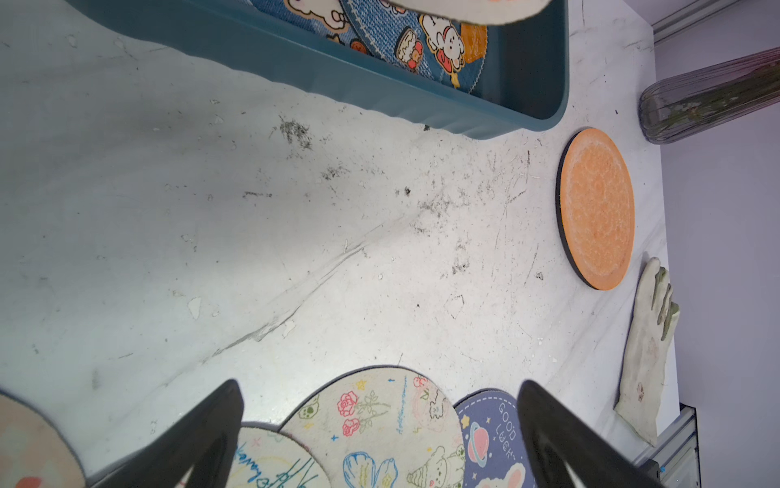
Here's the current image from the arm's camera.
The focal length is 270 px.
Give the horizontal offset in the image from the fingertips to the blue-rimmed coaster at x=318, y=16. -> 43 millimetres to the left, approximately.
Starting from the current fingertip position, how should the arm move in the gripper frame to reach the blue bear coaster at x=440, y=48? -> 47 millimetres to the right, 120 millimetres up and 217 millimetres forward, gripper frame.
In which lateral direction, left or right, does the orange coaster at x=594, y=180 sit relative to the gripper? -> Right for the orange coaster at x=594, y=180.
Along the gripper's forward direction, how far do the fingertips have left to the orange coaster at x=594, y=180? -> That'd be 320 millimetres.
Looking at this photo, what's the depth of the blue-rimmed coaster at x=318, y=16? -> The depth is 176 millimetres.
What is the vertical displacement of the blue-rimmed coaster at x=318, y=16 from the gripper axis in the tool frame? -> Around 129 millimetres up, I think.
